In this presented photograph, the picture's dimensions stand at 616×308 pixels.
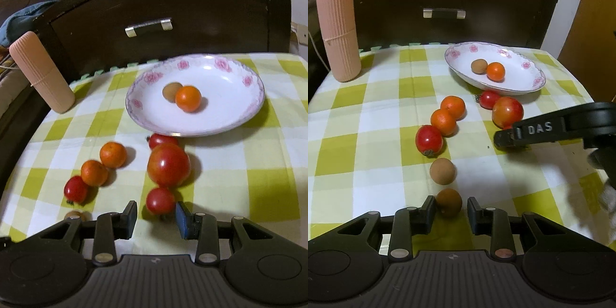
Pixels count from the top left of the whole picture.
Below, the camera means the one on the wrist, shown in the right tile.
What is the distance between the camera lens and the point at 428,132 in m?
0.184

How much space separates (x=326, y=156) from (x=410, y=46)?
30.2cm

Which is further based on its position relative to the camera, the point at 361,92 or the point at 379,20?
the point at 379,20

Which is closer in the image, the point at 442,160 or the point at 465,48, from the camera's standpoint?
the point at 442,160

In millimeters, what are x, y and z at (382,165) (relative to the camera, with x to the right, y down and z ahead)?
(-88, 12, 181)

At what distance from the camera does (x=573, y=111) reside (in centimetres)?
10.7

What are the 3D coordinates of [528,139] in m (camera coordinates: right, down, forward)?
(0.059, -0.013, 0.151)

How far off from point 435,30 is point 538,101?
0.277m

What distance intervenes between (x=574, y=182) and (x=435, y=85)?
0.848 ft

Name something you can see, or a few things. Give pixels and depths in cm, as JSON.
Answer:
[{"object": "brown fruit", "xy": [448, 202], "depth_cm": 14.6}]

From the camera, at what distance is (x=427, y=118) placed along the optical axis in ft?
0.752

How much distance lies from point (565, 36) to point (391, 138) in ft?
3.538

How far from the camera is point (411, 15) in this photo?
0.950 ft

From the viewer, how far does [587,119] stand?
9.8cm

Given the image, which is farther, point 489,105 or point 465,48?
point 465,48

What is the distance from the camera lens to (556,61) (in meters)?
0.399

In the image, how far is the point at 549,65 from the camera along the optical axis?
1.256 ft

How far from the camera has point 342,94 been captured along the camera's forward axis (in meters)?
0.233
